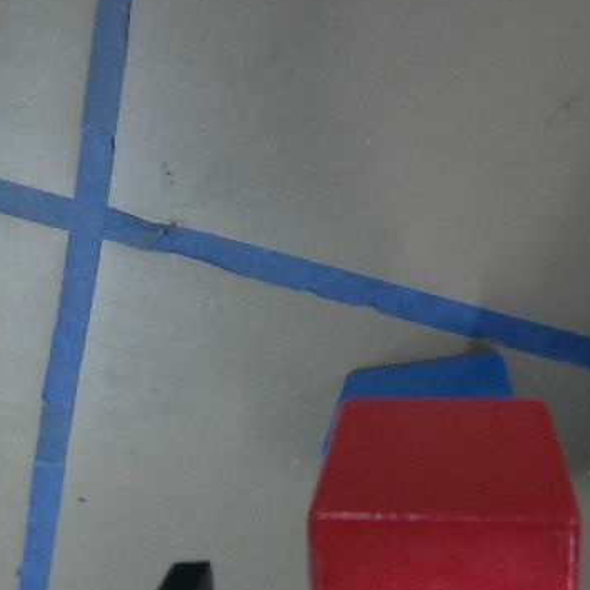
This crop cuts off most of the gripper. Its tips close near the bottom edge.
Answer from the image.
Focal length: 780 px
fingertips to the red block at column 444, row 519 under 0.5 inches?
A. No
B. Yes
A
